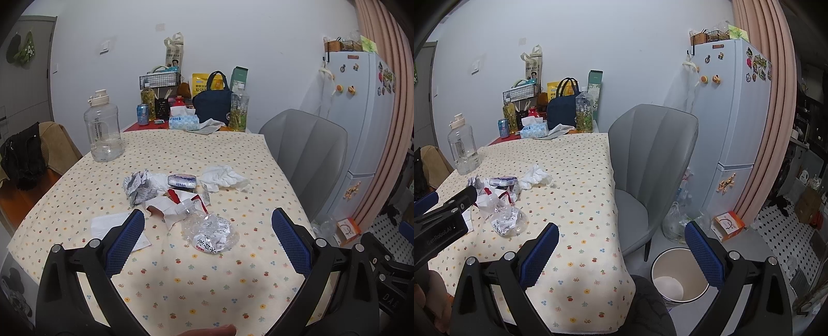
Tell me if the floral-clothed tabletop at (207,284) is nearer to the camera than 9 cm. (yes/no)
no
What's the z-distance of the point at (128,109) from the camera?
108.4 cm
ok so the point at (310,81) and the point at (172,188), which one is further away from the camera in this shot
the point at (310,81)
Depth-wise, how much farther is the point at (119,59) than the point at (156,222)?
62.0 cm
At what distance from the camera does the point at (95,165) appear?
41.9 cm
